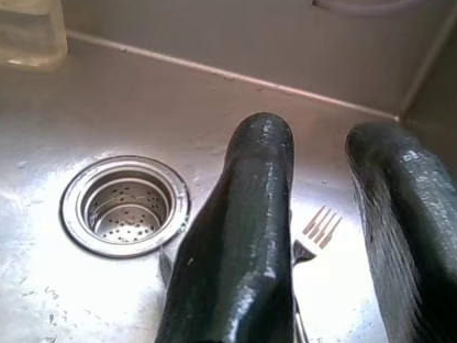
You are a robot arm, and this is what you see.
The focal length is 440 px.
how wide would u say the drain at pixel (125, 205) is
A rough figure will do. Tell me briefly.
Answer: Close to 10 centimeters.
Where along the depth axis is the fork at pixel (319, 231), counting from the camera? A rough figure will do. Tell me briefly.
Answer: 39 centimeters.
